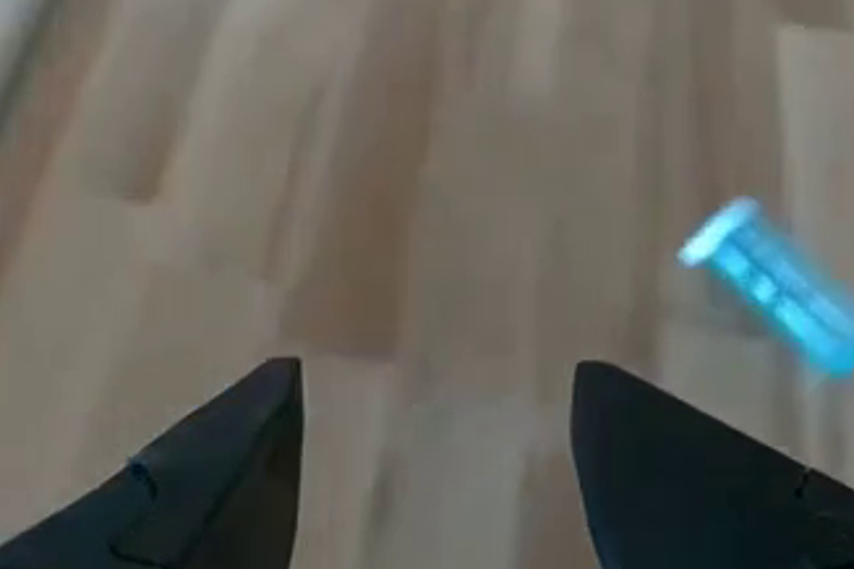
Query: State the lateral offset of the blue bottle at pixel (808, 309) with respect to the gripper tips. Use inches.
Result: Best guess: 5.1 inches to the right.
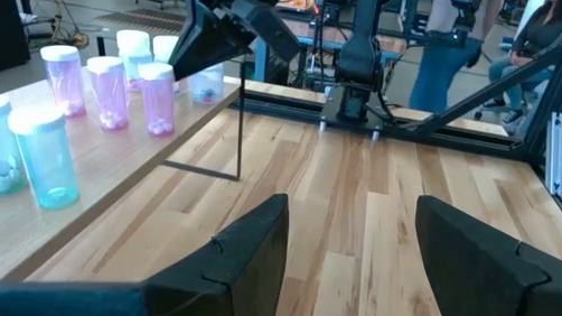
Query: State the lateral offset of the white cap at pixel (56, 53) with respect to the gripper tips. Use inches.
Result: Best guess: 9.6 inches to the left.
